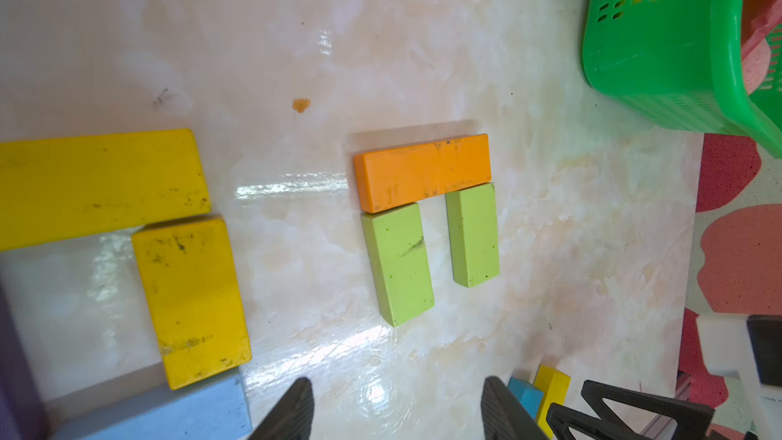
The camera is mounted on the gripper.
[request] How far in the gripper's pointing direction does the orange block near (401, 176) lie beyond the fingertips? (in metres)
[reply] About 0.088 metres.
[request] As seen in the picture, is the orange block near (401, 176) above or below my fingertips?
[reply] Above.
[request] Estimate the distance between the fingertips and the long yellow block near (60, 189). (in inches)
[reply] About 4.8 inches.
